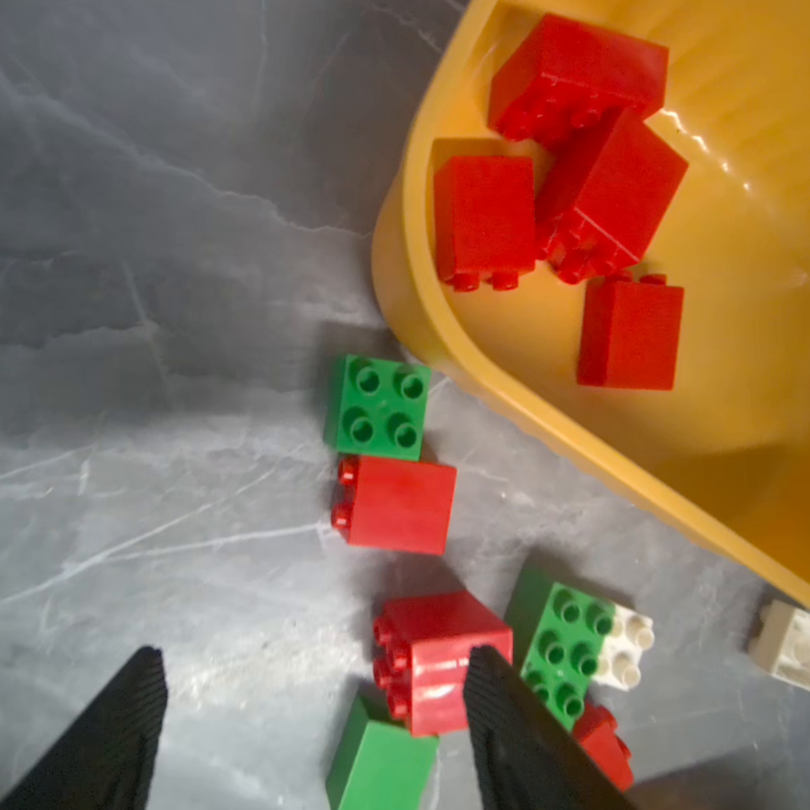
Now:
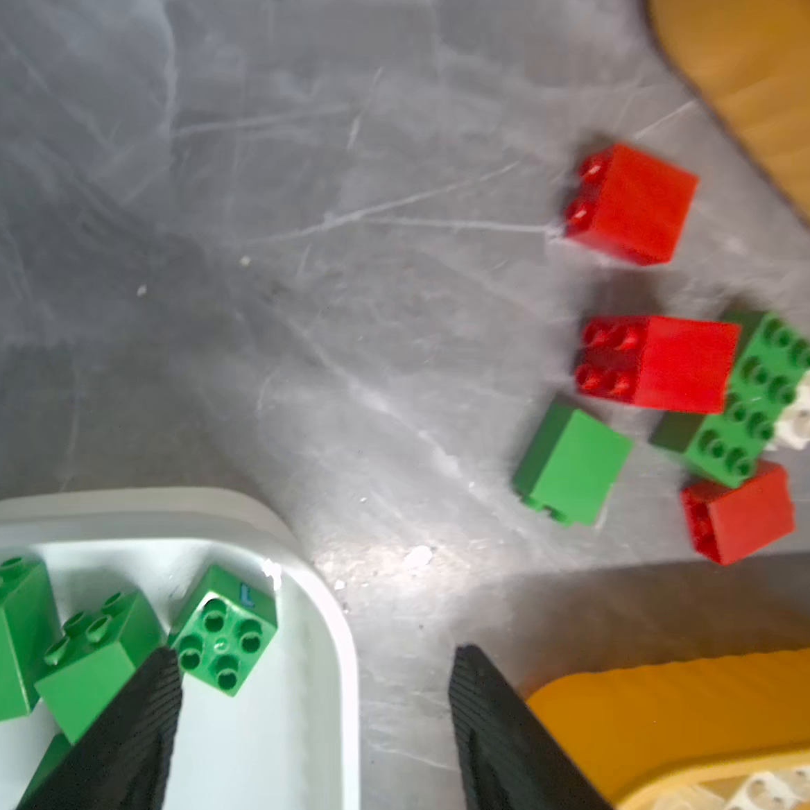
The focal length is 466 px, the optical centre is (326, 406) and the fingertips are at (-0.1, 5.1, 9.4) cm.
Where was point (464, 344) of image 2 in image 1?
[247, 658]
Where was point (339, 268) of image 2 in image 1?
[88, 613]
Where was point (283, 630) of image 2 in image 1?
out of view
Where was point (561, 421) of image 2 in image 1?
[357, 734]
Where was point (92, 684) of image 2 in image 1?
out of view
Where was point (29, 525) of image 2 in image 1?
out of view
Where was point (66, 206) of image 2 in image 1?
out of view
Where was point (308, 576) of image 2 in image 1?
out of view
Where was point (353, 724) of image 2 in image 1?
out of view
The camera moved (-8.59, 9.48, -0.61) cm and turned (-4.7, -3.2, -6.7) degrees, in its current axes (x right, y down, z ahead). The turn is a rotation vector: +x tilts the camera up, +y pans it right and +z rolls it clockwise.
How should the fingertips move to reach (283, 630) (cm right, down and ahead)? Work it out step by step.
In image 1: out of view, so can't triangulate
Depth by eye ≈ 19.4 cm
Right of the camera ≈ -1.8 cm
Down from the camera ≈ 8.7 cm
From the fingertips = (right, down, depth) - fingertips = (-1.8, 8.7, 19.4) - (-0.1, 5.1, 9.4) = (-1.7, 3.6, 10.0) cm
Would closing now pinch that exact spot? no
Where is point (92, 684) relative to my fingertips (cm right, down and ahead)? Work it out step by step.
In image 1: out of view, so can't triangulate
Depth by eye ≈ 15.8 cm
Right of the camera ≈ -7.9 cm
Down from the camera ≈ 8.8 cm
From the fingertips = (right, down, depth) - fingertips = (-7.9, 8.8, 15.8) - (-0.1, 5.1, 9.4) = (-7.8, 3.7, 6.4) cm
Would closing now pinch that exact spot? no
